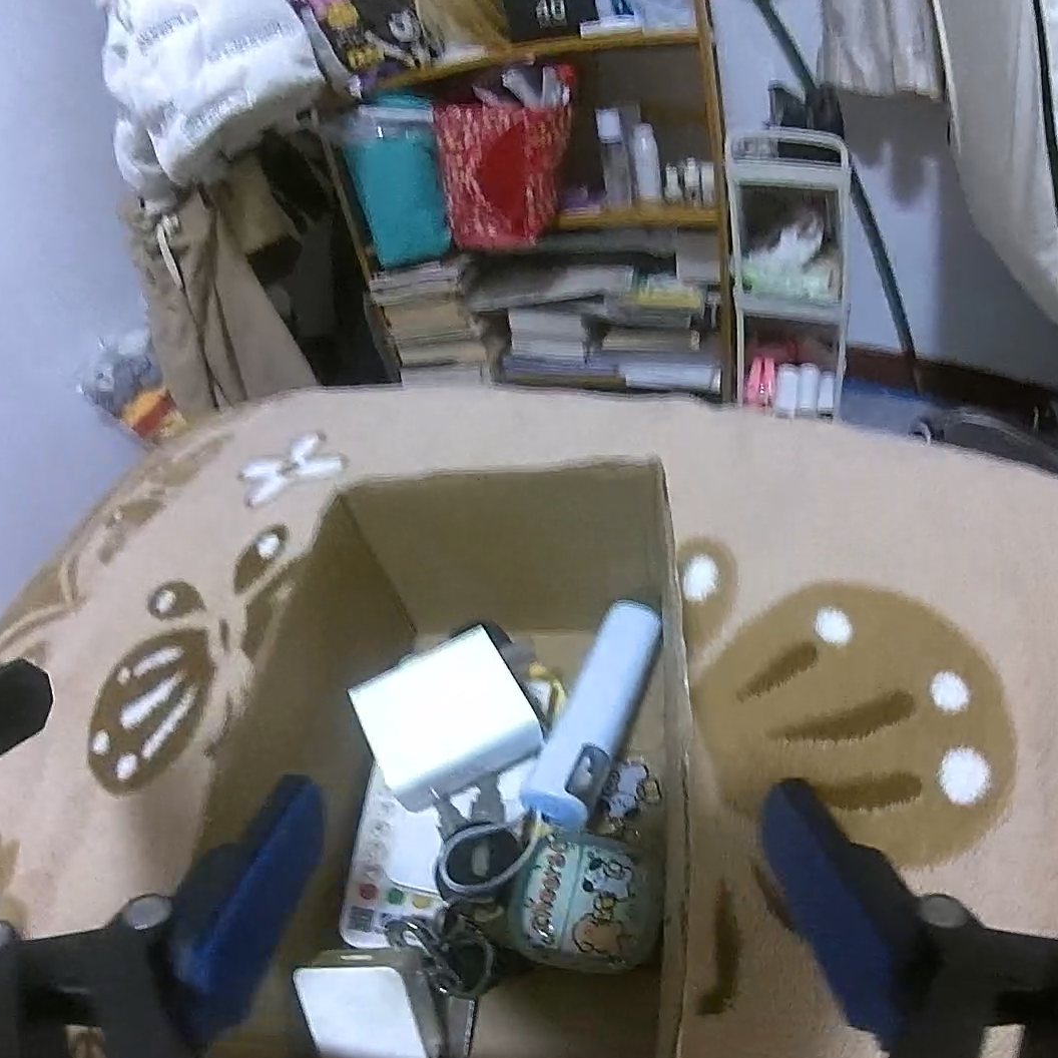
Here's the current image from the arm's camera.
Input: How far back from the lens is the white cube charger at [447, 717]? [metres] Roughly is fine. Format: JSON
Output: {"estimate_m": 0.23}
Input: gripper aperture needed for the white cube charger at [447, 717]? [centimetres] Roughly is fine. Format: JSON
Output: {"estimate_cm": 6}
